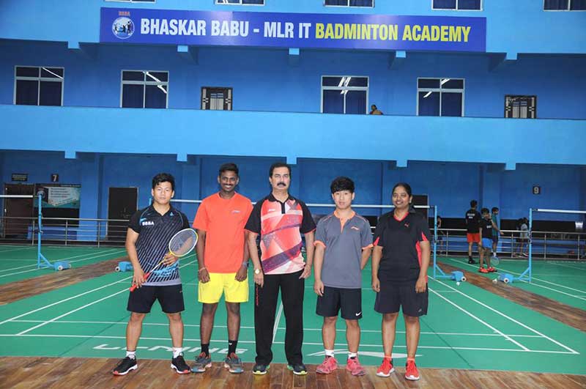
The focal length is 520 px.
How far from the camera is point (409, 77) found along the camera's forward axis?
20.7 metres

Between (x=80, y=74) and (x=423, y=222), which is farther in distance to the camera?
(x=80, y=74)

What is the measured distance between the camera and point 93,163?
816 inches

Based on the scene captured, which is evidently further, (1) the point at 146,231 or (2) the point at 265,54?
(2) the point at 265,54

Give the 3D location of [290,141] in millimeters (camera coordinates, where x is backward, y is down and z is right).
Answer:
(-18891, -1942, -93)

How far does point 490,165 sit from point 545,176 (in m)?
2.88

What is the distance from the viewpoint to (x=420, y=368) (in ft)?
17.9

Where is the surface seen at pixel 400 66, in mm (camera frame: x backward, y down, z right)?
(-20469, -5045, 4223)

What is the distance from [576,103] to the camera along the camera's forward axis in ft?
67.9

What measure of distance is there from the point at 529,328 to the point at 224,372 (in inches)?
196

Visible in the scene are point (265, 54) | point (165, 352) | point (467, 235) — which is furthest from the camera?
point (265, 54)

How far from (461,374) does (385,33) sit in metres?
16.0

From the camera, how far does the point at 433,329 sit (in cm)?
763

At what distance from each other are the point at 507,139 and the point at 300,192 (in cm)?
807

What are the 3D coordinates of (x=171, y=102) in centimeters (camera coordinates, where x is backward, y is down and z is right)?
(-2077, -366, -487)

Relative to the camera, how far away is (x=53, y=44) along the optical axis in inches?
792

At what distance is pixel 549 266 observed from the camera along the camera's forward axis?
17.5 m

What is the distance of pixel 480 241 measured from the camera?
15.8 m

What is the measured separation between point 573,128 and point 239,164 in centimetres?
1265

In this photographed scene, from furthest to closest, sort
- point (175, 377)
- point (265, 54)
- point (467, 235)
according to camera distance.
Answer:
point (265, 54)
point (467, 235)
point (175, 377)

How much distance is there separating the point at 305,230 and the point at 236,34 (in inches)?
601

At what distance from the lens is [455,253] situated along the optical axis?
20.9m
